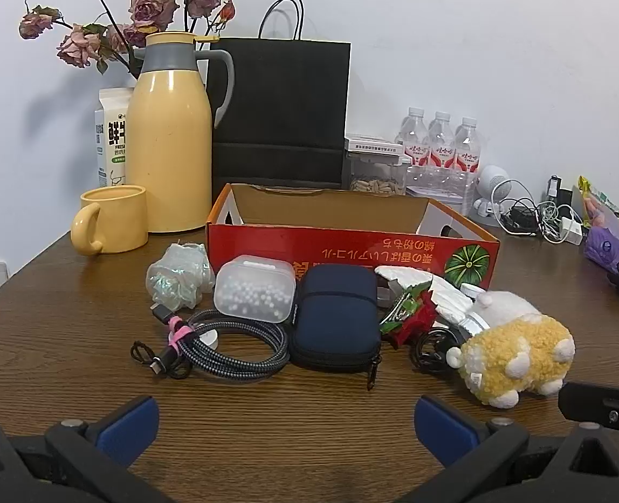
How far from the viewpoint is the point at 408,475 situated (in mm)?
203

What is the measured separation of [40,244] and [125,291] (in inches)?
24.55

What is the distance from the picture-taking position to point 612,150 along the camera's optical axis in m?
0.87

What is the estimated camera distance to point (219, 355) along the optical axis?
26.8 cm

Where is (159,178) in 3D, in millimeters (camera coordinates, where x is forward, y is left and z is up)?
(554, 217, 111)

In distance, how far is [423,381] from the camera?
0.29 metres

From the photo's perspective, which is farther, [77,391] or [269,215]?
[269,215]

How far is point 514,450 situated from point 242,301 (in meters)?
0.27

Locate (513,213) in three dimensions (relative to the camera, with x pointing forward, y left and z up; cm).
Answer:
(85.2, -47.4, 9.9)

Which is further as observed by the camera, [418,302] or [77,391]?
[418,302]

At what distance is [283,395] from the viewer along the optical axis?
0.27m

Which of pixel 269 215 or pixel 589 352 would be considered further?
pixel 269 215

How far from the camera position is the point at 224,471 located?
0.20 meters

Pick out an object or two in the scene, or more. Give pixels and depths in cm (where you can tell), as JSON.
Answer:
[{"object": "yellow mug", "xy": [111, 228], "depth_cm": 48.5}, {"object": "coiled braided cable", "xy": [230, 351]}, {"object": "crumpled clear wrap", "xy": [177, 275]}, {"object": "navy zip pouch", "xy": [336, 320], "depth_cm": 31.6}, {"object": "yellow-and-white plush", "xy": [514, 364], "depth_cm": 24.5}, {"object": "red artificial flower", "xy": [411, 324], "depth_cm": 32.7}]

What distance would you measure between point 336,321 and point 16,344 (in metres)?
0.28

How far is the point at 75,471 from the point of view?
0.06 m

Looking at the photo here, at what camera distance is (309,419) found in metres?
0.24

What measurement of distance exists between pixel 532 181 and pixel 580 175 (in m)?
0.17
